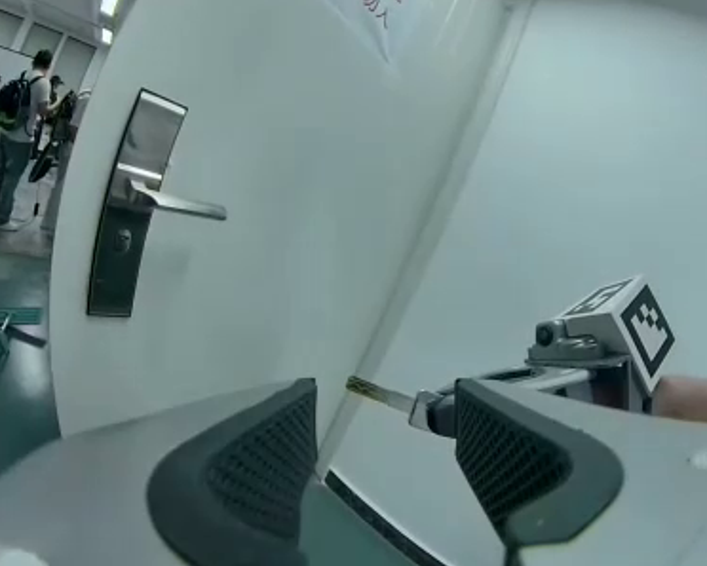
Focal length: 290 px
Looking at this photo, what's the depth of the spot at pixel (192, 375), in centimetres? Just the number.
53.2
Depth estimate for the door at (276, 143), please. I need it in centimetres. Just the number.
43.9
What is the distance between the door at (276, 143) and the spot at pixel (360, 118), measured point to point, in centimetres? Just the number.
19.8
